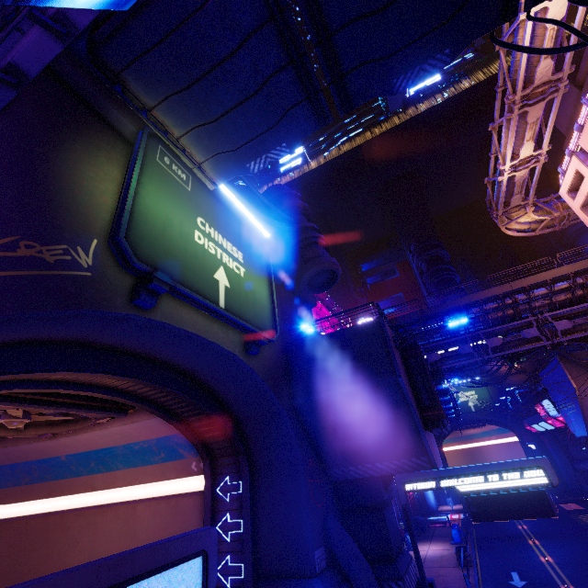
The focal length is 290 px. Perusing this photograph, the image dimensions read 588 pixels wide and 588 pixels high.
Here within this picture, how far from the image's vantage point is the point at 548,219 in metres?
25.4

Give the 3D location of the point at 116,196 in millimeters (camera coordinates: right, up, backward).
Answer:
(-5017, 2761, -8297)

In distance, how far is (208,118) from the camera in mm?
7398

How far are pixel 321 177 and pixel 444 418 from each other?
76053 mm

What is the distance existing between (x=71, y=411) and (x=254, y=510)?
8387 mm

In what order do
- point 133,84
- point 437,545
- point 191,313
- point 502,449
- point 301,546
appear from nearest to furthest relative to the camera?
point 133,84 → point 191,313 → point 301,546 → point 437,545 → point 502,449

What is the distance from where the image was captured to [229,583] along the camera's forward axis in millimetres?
11867

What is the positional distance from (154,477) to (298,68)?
18812 mm

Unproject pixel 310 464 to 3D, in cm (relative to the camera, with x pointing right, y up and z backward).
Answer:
(72, -764, -1317)

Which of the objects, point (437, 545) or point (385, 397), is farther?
point (437, 545)

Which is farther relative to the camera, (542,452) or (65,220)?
(542,452)

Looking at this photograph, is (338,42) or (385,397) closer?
(338,42)

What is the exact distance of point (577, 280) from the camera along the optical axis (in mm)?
23547

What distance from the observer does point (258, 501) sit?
41.9 ft

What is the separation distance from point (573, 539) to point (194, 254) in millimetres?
39280

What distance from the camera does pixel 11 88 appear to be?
589 centimetres

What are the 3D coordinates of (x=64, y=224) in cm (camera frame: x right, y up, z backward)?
(-520, 157, -666)

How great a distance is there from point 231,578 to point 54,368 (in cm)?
1108

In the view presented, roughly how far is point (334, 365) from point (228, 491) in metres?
7.59

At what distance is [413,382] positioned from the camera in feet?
46.1

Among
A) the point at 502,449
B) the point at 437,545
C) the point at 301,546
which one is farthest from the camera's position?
the point at 502,449

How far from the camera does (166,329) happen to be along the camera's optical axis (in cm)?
869

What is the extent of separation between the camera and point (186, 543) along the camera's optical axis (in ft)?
14.6
